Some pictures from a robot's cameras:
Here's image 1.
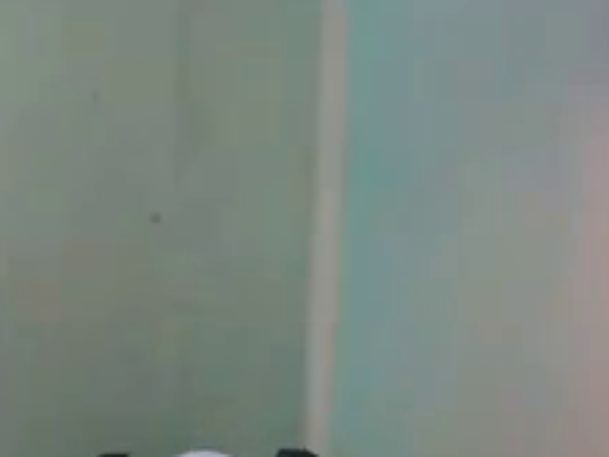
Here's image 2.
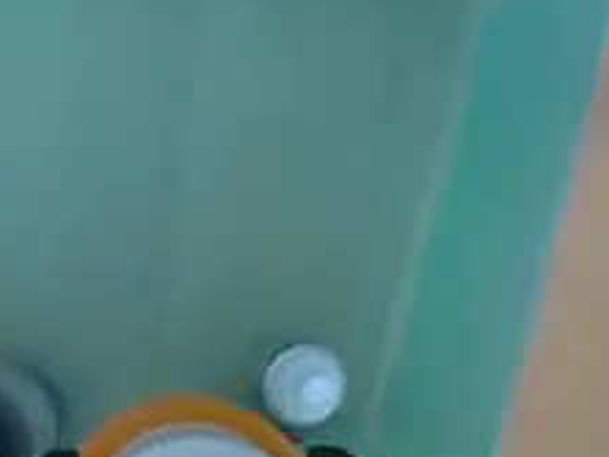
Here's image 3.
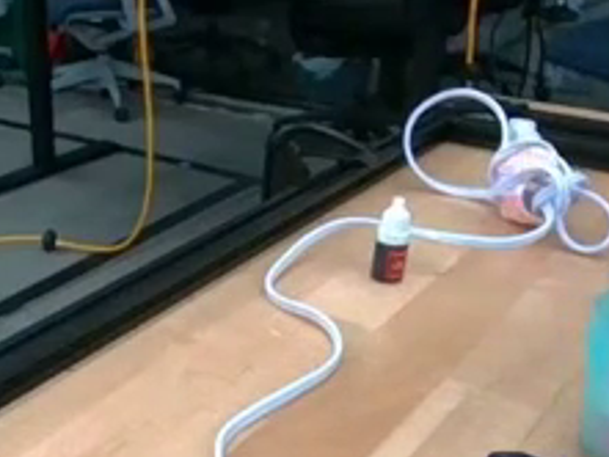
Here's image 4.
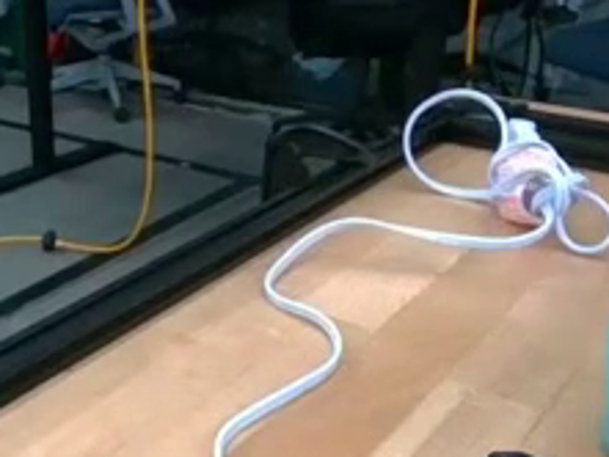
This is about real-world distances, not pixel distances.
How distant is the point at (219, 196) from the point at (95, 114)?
About 89.0 centimetres.
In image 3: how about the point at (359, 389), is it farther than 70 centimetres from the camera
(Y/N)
N.
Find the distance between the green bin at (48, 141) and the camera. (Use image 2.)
The depth is 23.7 centimetres.
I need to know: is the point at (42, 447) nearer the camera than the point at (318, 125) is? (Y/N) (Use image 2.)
Y.
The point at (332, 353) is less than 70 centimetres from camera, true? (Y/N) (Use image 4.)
Y.
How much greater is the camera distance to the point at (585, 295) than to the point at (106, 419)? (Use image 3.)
Estimated 16.2 centimetres.
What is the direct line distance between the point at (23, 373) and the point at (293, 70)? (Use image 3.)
roughly 341.1 centimetres
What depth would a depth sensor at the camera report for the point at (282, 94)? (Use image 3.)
376.6 centimetres, roughly.
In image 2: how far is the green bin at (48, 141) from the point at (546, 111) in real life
They're about 13.2 centimetres apart.
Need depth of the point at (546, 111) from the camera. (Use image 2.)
25.9 centimetres or so.
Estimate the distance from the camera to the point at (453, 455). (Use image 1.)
It's 15.1 centimetres away.
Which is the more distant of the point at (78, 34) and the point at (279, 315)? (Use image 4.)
Looks like the point at (78, 34).
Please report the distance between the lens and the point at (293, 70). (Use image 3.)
Its depth is about 374.7 centimetres.
